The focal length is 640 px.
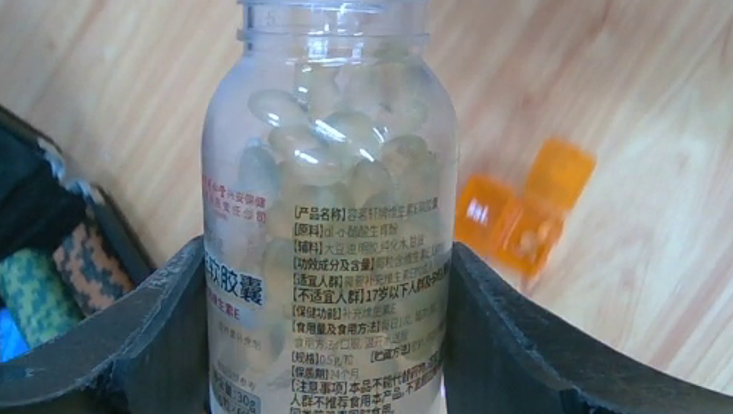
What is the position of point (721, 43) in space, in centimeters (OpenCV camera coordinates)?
(19.9, -9.2, 36.1)

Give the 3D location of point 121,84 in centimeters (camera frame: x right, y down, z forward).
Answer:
(-18.5, -9.2, 46.8)

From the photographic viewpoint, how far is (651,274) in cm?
35.4

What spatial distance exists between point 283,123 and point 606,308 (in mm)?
299

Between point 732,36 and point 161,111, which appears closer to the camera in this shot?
point 732,36

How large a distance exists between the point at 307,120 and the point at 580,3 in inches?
12.99

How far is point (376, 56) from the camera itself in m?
0.108

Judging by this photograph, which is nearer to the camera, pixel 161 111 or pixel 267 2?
pixel 267 2

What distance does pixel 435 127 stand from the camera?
114 mm

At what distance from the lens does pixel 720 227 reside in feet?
1.142

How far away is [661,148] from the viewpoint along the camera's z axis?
362 mm

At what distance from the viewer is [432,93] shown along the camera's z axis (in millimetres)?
117

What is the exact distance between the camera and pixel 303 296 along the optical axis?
0.110 meters

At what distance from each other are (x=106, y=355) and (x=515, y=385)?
54mm

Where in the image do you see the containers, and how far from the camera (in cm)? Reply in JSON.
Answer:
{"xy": [519, 211], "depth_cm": 35.7}

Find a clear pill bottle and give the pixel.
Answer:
[332,218]

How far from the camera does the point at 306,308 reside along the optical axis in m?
0.110

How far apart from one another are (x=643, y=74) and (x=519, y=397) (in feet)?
1.086

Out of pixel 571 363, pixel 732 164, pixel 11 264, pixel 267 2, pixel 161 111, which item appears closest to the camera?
pixel 571 363
